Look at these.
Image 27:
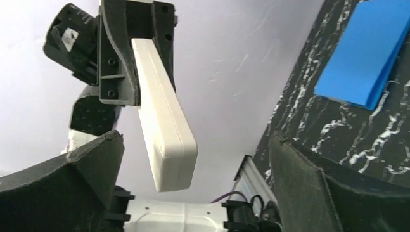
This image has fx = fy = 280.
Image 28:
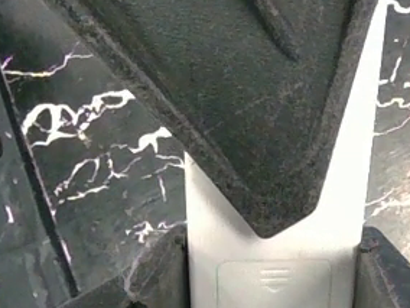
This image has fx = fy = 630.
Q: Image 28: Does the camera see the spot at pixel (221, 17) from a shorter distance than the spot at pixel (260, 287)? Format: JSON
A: {"result": true}
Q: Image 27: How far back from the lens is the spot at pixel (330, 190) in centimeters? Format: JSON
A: {"result_cm": 7.4}
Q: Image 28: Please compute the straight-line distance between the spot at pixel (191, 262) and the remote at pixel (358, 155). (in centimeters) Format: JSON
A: {"result_cm": 4.0}
